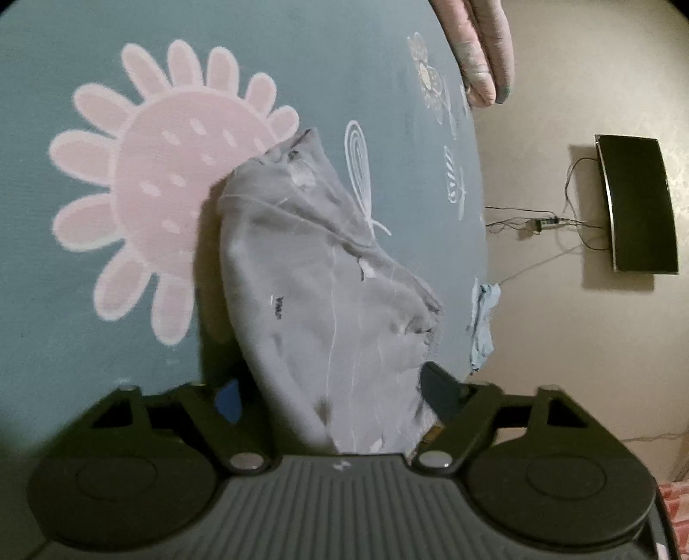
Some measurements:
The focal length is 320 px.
### Range to the grey garment at pixel <318, 275>?
(A) 17 cm
(B) 11 cm
(A) 17 cm

### Please tell me the depth of the spot at pixel <130, 295> as seen from the camera.
(A) 6 cm
(B) 10 cm
(B) 10 cm

### What's the range from the camera to the bed sheet at pixel <64, 301>?
(A) 22 cm
(B) 7 cm
(C) 13 cm
(B) 7 cm

### What depth does the camera see the spot at pixel <484, 176> at?
(A) 232 cm
(B) 151 cm
(C) 358 cm
(D) 98 cm
(B) 151 cm

### Estimate the distance that separates the grey garment at pixel <318, 275> and the spot at pixel <97, 371>.
(A) 28 cm
(B) 18 cm
(C) 12 cm
(C) 12 cm

### Work out how far the spot at pixel <543, 50> is from the camera's viewpoint.
(A) 122 cm
(B) 180 cm
(A) 122 cm

